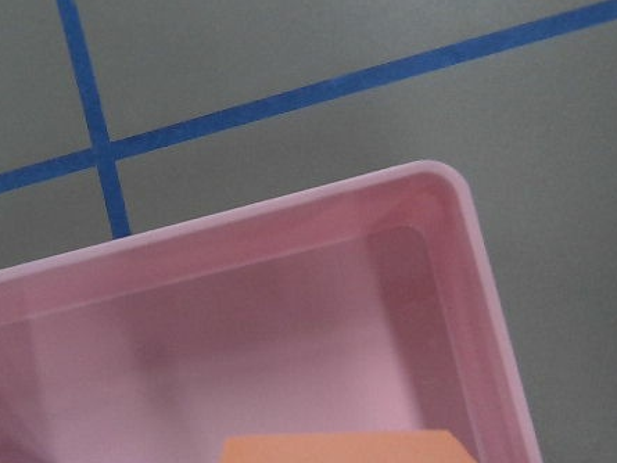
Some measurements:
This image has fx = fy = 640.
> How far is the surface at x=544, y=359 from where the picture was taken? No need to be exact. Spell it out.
thirty centimetres
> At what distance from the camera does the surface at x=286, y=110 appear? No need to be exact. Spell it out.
thirty-two centimetres
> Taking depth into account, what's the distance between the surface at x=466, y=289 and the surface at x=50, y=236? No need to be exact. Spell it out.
twenty-two centimetres
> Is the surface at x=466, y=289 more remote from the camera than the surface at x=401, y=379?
no
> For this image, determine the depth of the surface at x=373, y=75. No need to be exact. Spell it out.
thirty-two centimetres
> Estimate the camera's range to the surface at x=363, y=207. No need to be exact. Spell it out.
twenty-five centimetres
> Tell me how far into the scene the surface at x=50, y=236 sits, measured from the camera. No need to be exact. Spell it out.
thirty-three centimetres
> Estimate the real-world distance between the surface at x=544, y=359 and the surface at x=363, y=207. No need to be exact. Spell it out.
twelve centimetres
